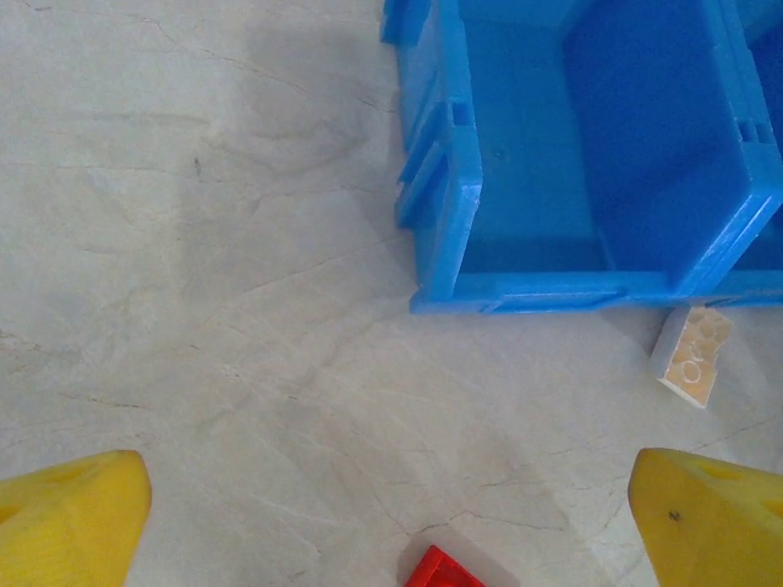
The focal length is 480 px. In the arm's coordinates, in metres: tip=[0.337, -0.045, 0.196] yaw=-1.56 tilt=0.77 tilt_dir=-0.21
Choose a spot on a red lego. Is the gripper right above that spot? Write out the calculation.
Red lego: pixel (438, 569)
Going straight down, the gripper lands at: (317, 454)
Gap right in the picture ≈ 0.061 m
Gap up in the picture ≈ -0.056 m
Picture right, in the arm's axes = (cos(yaw), sin(yaw)) = (cos(-1.56), sin(-1.56)) = (0.011, -1.000)
Picture up, in the arm's axes = (-sin(yaw), cos(yaw)) = (1.000, 0.011)
Move = gap right × picture right + gap up × picture up = 0.061 × (0.011, -1.000) + (-0.056) × (1.000, 0.011) = (-0.055, -0.062) m
New position = tip + move = (0.337, -0.045) + (-0.055, -0.062) = (0.282, -0.107) m
Length of the move = √((-0.055)² + (-0.062)²) = 0.083 m
Lined up (within 0.02 m)? 0.083 ≥ 0.02, so no
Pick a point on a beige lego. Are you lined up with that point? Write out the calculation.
Beige lego: pixel (683, 361)
Going straight down, the gripper lands at: (317, 454)
Gap right in the picture ≈ 0.219 m
Gap up in the picture ≈ 0.052 m
Picture right, in the arm's axes = (cos(yaw), sin(yaw)) = (cos(-1.56), sin(-1.56)) = (0.011, -1.000)
Picture up, in the arm's axes = (-sin(yaw), cos(yaw)) = (1.000, 0.011)
Move = gap right × picture right + gap up × picture up = 0.219 × (0.011, -1.000) + 0.052 × (1.000, 0.011) = (0.054, -0.218) m
New position = tip + move = (0.337, -0.045) + (0.054, -0.218) = (0.391, -0.263) m
Length of the move = √(0.054² + (-0.218)²) = 0.225 m
Lined up (within 0.02 m)? 0.225 ≥ 0.02, so no
